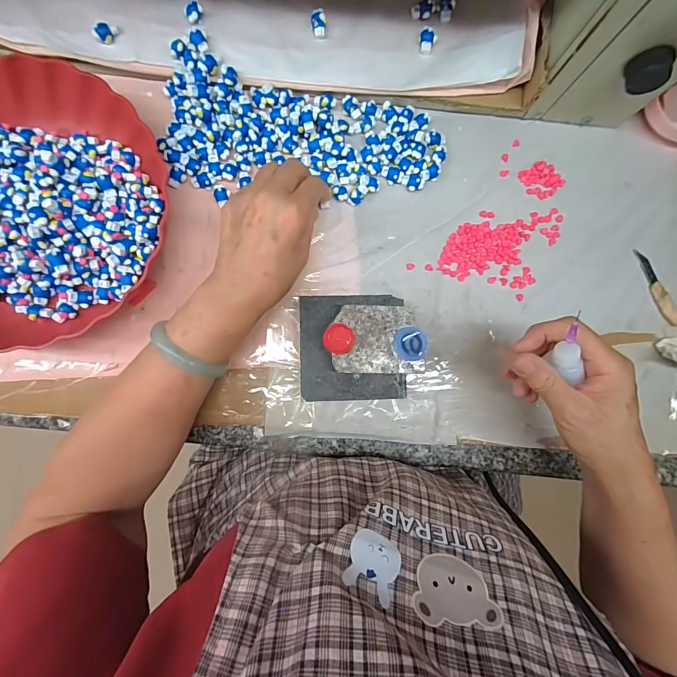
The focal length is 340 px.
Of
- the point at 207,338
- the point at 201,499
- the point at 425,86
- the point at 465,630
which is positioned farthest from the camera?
the point at 201,499

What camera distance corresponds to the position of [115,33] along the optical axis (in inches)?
12.78

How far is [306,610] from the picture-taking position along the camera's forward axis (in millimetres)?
180

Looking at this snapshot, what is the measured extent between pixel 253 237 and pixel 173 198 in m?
0.14

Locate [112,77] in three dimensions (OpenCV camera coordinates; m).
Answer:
(-0.215, -0.248, 0.328)

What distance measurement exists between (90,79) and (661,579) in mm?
615

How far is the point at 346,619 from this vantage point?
17.3cm

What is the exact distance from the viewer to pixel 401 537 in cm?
22.6

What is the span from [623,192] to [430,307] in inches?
9.56

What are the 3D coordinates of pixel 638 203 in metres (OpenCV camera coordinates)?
(0.318, -0.143, 0.365)

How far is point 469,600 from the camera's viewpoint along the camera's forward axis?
0.21 meters

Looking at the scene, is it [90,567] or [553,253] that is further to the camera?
[553,253]

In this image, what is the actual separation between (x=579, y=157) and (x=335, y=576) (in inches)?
17.11

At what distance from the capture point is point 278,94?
0.34 meters

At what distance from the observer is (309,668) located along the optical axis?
0.16 meters

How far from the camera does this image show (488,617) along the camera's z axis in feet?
0.65

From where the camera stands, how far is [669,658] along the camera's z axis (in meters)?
0.27

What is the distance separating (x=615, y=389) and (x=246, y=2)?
47.0cm

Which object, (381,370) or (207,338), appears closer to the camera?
(207,338)

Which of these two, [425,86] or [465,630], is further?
[425,86]

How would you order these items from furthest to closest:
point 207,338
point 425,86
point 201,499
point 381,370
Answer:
point 201,499 → point 425,86 → point 381,370 → point 207,338

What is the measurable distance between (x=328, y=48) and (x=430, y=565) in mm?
446

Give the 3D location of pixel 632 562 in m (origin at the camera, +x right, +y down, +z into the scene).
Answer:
(0.230, 0.175, 0.270)
